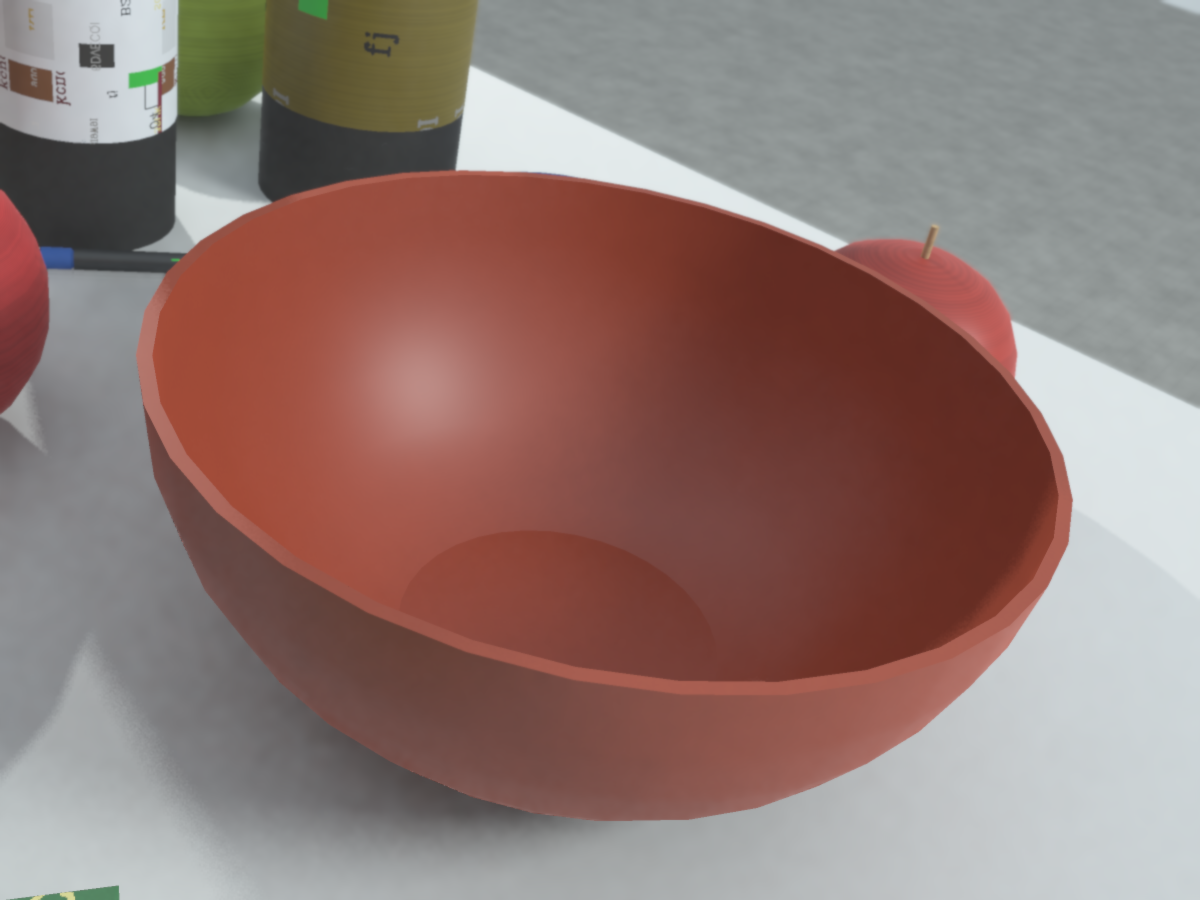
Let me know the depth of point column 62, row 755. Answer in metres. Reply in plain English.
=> Point column 62, row 755 has a depth from the camera of 0.28m.
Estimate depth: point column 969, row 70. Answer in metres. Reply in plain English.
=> The range from the camera to point column 969, row 70 is 3.23m.
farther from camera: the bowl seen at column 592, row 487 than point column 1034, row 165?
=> no
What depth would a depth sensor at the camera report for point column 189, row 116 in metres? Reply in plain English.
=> In this image, the depth of point column 189, row 116 is roughly 0.56m.
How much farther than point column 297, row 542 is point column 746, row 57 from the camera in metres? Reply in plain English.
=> Taking point column 297, row 542 as the reference, point column 746, row 57 is farther away by 2.66m.
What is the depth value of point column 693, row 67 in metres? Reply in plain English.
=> Looking through the camera, point column 693, row 67 is about 2.86m away.
